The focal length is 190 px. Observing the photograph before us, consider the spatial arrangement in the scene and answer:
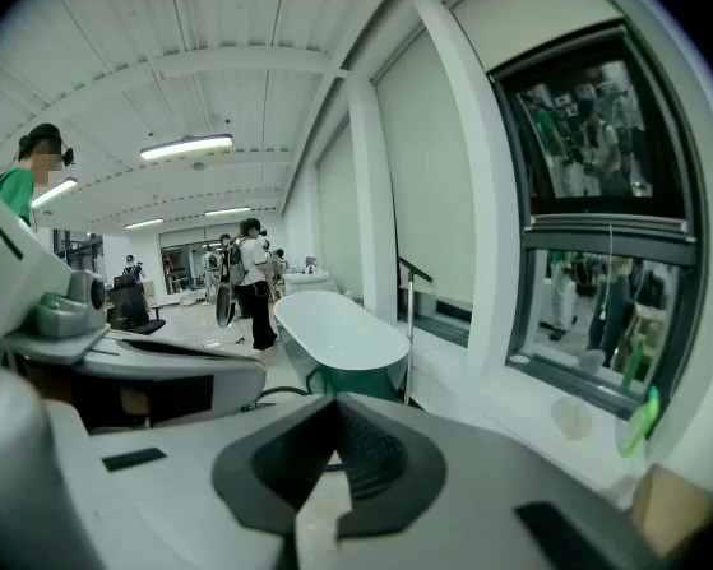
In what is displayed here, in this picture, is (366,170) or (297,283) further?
(297,283)

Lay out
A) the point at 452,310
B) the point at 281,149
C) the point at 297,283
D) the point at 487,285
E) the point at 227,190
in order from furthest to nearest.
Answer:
the point at 227,190 > the point at 281,149 > the point at 297,283 > the point at 452,310 > the point at 487,285

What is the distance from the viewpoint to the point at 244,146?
236.3 centimetres

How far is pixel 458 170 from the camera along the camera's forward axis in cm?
89.3

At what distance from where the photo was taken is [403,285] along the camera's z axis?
4.979 feet

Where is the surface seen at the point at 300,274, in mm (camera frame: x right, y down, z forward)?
(-725, -137, 2416)

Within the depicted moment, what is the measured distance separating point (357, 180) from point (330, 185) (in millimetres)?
1164

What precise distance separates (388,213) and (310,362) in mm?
1195

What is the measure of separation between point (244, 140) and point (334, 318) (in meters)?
2.934

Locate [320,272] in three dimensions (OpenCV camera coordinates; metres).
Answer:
(-0.468, -0.170, 2.493)

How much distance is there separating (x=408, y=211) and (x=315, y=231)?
204.0 centimetres

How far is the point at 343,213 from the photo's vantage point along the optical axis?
88.35 inches

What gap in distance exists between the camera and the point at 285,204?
4.656 meters

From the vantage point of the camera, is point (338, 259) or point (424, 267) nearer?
point (424, 267)

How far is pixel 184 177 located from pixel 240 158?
1.448m

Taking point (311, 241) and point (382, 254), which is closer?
point (382, 254)

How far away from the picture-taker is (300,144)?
241.6cm

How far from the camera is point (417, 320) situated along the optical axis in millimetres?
1493

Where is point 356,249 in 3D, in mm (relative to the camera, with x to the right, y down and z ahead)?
(2, -386, 2062)

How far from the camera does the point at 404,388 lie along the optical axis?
1051mm

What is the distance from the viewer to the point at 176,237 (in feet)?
13.351

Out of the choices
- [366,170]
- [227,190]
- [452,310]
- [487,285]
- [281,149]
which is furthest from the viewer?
[227,190]

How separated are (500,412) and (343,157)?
2.585m
